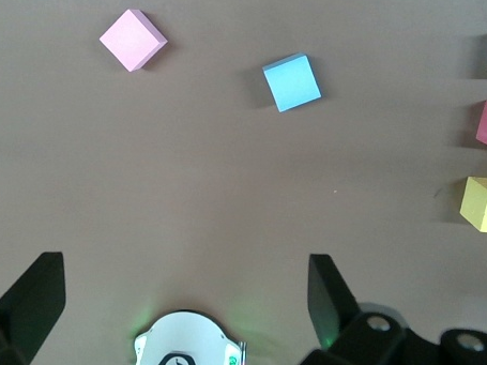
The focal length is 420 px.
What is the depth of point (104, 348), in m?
0.76
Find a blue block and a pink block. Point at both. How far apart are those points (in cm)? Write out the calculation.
Blue block: pixel (290, 78), depth: about 55.7 cm
Pink block: pixel (134, 41), depth: about 56.6 cm
Difference across the image: about 21.8 cm
Depth difference = 56.6 - 55.7 = 0.9 cm
Straight-line distance = sqrt(difference across the image^2 + depth difference^2) = sqrt(21.8^2 + 0.9^2) = 21.8 cm
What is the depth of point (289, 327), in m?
0.72
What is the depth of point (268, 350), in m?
0.73
